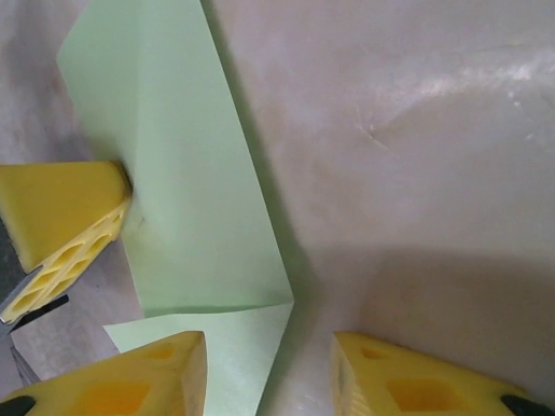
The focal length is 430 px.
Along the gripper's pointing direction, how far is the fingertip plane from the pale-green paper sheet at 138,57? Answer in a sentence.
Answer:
The approach-axis offset between the TCP and the pale-green paper sheet at 138,57 is 2.3 in.
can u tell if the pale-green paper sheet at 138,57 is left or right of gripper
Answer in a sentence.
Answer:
The pale-green paper sheet at 138,57 lies to the gripper's left.
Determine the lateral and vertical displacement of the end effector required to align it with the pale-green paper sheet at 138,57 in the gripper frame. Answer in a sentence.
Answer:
The in-plane displacement from the gripper axis to the pale-green paper sheet at 138,57 amounts to 1.5 in left and 2.1 in up.
